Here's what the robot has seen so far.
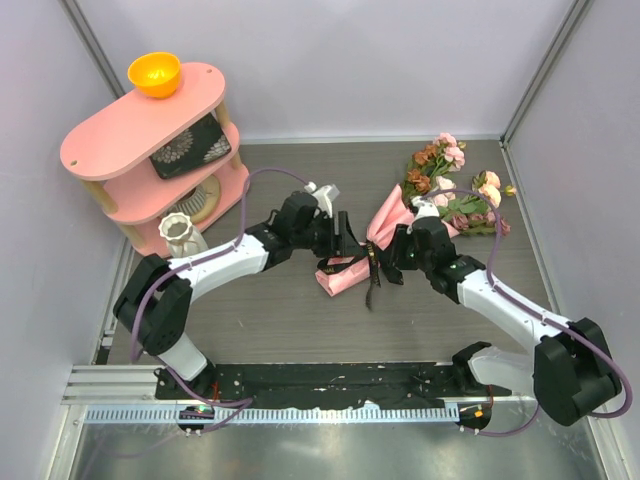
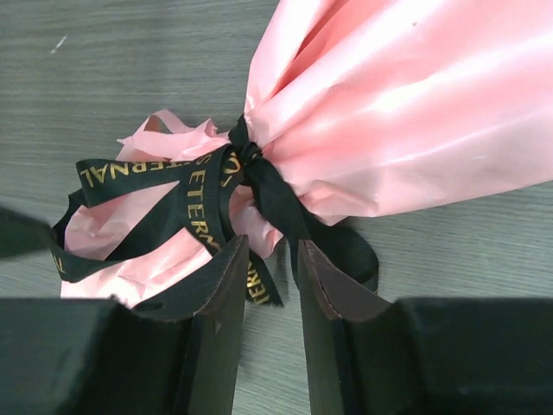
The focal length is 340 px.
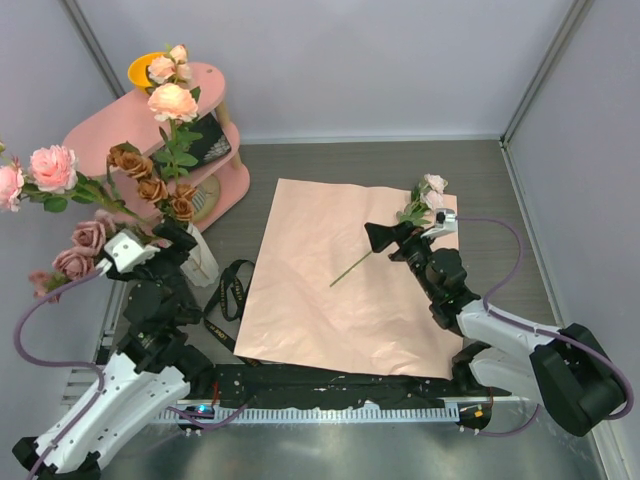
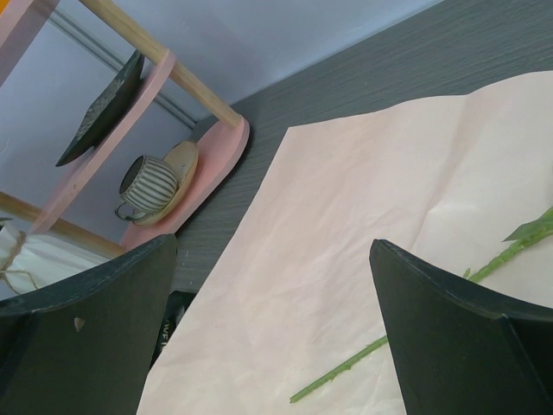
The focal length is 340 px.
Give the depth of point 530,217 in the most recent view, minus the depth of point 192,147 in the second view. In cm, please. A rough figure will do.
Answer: 5 centimeters
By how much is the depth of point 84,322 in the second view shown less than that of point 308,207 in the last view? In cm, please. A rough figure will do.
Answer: 38 centimeters
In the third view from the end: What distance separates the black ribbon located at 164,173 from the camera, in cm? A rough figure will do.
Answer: 18 centimeters
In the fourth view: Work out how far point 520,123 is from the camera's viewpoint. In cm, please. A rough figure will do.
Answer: 28 centimeters
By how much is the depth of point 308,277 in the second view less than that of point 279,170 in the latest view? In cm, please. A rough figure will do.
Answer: 40 centimeters
